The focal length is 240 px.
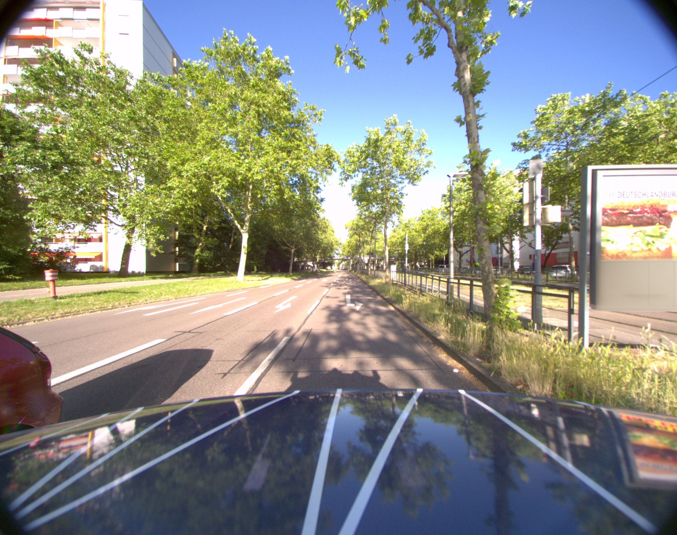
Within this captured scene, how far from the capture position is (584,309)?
3265mm

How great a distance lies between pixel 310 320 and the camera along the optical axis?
7765 mm

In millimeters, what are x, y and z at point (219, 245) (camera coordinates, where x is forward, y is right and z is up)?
(37383, -18991, 3793)

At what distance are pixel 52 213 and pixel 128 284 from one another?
5556mm

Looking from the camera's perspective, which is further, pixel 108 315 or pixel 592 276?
pixel 108 315

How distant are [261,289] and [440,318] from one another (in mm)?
16487

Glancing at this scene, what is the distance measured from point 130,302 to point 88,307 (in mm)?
1504

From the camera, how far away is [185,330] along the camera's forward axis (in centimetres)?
697

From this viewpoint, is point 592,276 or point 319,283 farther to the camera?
point 319,283

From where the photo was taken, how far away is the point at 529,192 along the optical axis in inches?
224

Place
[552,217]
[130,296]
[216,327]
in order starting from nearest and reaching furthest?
1. [552,217]
2. [216,327]
3. [130,296]

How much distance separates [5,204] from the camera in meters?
13.9

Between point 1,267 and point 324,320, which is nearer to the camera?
point 324,320

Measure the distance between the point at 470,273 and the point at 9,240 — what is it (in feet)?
120

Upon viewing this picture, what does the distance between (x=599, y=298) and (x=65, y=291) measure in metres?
21.1

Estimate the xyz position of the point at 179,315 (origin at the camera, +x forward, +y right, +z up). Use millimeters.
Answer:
(9252, -6225, -1767)

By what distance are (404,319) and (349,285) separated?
1517 centimetres

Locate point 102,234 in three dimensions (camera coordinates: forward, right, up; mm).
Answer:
(34006, -33922, 5116)

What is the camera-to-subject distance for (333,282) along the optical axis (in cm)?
2673

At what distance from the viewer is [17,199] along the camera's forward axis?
14.1m

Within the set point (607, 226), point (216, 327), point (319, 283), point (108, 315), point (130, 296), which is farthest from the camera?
point (319, 283)

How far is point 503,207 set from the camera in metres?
4.19

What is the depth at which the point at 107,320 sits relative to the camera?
8470 millimetres
